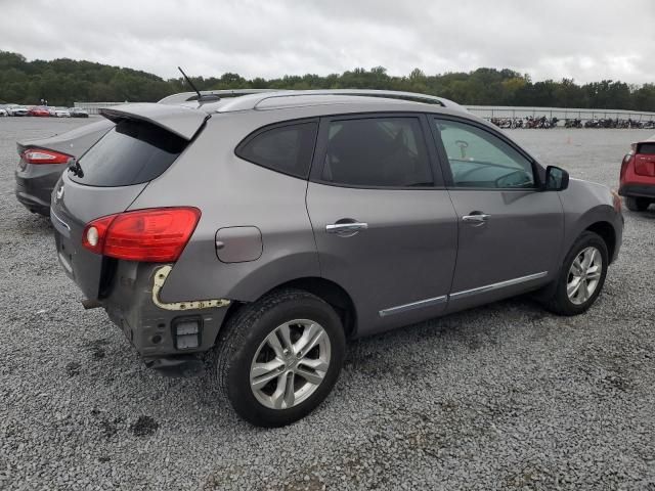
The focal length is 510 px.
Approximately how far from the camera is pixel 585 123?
6788 cm

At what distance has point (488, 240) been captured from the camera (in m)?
3.40

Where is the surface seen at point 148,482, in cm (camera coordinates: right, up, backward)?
(-82, -109, -232)

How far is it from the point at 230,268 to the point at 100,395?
133 cm

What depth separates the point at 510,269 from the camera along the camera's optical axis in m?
3.64

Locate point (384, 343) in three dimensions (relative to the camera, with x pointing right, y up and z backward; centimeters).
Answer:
(42, -72, -371)

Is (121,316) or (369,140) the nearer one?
(121,316)

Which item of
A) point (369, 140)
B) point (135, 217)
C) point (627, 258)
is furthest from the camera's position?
point (627, 258)

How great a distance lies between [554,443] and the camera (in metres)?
2.63

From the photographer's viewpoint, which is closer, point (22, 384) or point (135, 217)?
point (135, 217)

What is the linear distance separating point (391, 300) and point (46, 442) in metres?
1.99

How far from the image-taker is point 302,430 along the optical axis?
2.73 metres

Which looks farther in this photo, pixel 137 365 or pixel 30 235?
pixel 30 235

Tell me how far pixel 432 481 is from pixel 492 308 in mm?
2269

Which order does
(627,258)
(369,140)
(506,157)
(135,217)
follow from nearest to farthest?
(135,217) → (369,140) → (506,157) → (627,258)

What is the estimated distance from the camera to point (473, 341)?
3.75m

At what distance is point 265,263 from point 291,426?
961 mm

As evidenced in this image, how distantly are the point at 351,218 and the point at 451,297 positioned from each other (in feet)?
3.48

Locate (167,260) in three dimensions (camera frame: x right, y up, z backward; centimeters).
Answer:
(-72, -7, -228)

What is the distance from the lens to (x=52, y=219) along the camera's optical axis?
3.08 metres

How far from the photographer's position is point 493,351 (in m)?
3.61

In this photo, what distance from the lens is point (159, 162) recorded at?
2.46 meters

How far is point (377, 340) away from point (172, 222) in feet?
6.52
